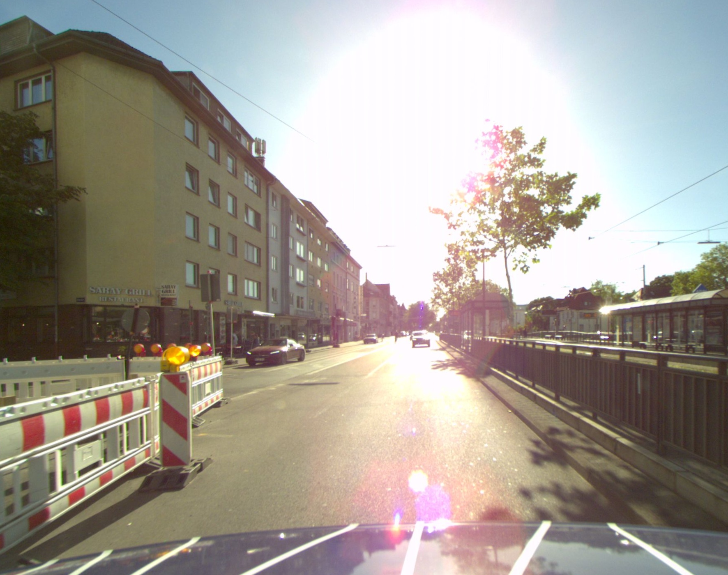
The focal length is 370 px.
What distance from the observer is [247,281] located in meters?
29.8

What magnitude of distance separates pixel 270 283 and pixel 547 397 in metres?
29.3

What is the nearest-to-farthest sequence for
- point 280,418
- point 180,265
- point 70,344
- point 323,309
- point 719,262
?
1. point 280,418
2. point 70,344
3. point 180,265
4. point 323,309
5. point 719,262

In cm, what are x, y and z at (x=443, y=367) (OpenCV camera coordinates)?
(370, 362, 1630)

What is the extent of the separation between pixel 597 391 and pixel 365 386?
7.91 m

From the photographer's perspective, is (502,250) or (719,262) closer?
(502,250)

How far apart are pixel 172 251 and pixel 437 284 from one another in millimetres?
17109

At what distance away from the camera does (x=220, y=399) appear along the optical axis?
8880mm

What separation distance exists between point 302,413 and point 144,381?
13.1 ft

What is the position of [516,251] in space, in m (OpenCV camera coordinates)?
(4.61, -1.09, 10.78)

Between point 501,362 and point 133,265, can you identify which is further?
point 133,265

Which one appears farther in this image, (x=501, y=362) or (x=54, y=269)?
(x=54, y=269)

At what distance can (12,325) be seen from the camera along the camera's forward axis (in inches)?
852

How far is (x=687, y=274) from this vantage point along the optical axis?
65110 mm

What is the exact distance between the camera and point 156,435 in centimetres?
423

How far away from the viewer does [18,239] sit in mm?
17629

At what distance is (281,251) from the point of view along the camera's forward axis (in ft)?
117

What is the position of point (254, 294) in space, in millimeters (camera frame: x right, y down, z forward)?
(-8057, 700, 30583)

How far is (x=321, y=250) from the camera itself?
160 ft

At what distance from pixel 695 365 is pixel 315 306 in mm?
37316

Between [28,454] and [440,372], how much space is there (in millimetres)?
12509

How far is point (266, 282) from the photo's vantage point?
106 feet

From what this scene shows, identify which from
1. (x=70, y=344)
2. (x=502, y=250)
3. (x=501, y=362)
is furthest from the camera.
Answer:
(x=70, y=344)
